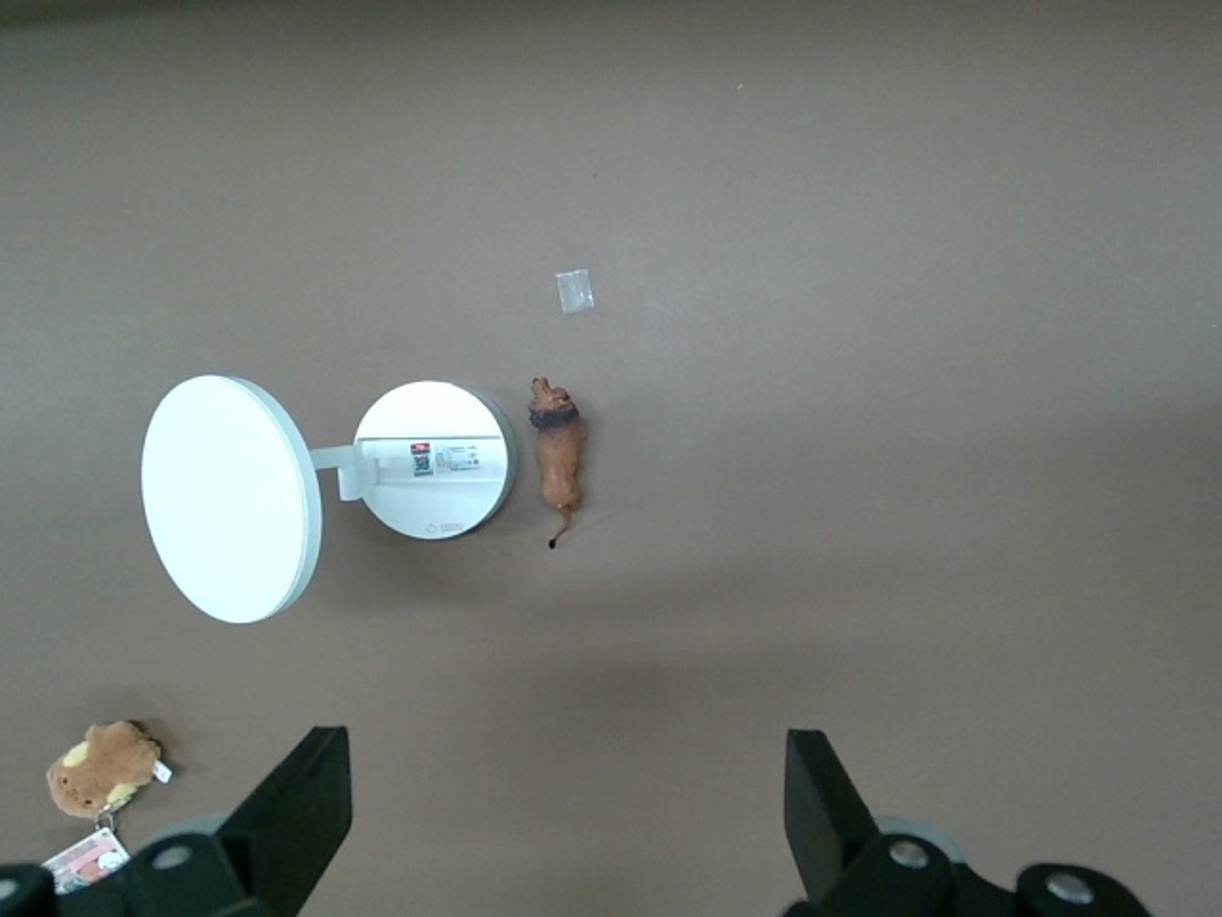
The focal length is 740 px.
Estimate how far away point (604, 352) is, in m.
0.565
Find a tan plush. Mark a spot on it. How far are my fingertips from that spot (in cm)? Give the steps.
Where the fingertips would meet: at (570, 746), depth ≈ 16.4 cm
Tan plush: at (105, 767), depth ≈ 57.7 cm
Forward = object depth - fingertip depth = 57.7 - 16.4 = 41.3 cm
Right of the fingertips ≈ -39.2 cm
Down from the fingertips ≈ 17.4 cm
Distance = √(forward² + right² + down²) = √(41.3² + (-39.2)² + 17.4²) = 59.5 cm
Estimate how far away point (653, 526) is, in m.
0.572
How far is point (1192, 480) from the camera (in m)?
0.546
